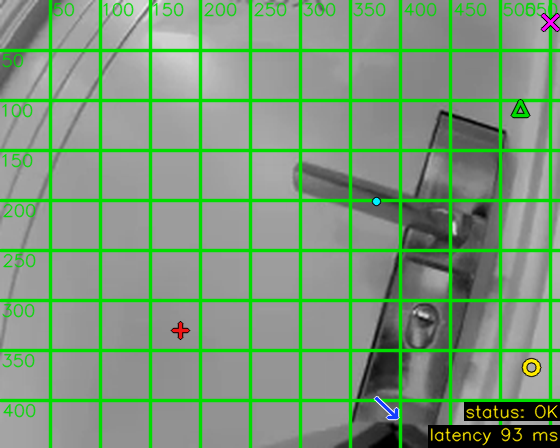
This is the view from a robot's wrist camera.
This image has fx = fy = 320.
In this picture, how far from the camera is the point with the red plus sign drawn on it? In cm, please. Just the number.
30
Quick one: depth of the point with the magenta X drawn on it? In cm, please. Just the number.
25
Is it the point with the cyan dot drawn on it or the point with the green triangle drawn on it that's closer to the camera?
point with the cyan dot drawn on it
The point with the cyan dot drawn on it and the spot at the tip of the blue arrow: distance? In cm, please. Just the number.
17
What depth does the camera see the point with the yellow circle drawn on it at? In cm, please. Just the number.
17
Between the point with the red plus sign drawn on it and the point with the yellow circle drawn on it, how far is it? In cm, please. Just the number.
30
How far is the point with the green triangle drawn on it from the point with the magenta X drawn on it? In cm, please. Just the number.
12
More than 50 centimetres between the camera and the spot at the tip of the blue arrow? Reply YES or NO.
NO
